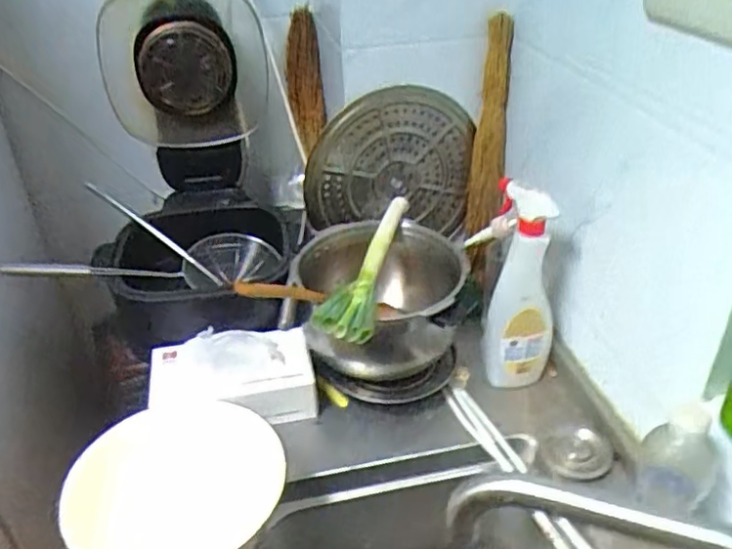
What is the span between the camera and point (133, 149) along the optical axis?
105.2 cm

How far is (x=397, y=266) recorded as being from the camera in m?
0.95

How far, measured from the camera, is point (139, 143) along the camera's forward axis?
1.03 meters

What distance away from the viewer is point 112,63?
3.141 feet

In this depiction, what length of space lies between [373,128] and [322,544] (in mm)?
586

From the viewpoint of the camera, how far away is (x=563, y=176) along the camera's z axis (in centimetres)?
106.4

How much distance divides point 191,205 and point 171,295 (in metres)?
0.25

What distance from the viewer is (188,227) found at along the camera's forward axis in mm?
1086

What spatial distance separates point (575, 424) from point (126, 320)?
2.050 ft

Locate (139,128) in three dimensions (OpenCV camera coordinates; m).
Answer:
(-0.357, -0.230, 1.018)

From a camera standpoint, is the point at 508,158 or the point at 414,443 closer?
the point at 414,443

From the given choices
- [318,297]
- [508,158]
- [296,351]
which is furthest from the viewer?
[508,158]

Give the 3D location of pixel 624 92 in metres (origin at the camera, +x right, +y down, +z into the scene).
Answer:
(0.300, -0.211, 0.751)

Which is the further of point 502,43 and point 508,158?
point 508,158

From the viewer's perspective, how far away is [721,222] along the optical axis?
2.461ft

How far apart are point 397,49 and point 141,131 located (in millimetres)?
420

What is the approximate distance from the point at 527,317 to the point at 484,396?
156 mm

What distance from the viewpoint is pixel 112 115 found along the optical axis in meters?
1.01

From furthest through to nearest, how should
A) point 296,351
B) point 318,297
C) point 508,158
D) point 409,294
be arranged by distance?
point 508,158 → point 409,294 → point 296,351 → point 318,297

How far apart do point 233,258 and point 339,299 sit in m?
0.30

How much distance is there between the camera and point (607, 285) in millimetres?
883

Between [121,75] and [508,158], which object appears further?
[508,158]

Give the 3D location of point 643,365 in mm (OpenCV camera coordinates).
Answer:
(398, 131, 929)
